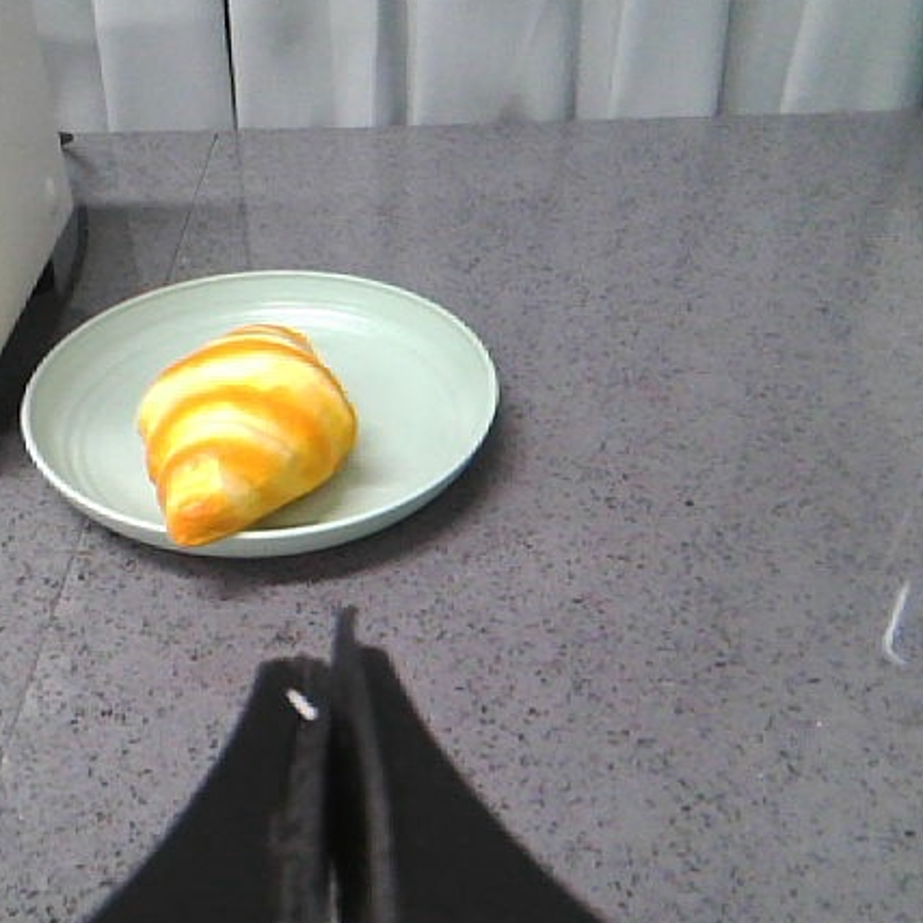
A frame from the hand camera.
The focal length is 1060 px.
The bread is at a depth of 15 inches.
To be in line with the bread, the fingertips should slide 1 inch left.
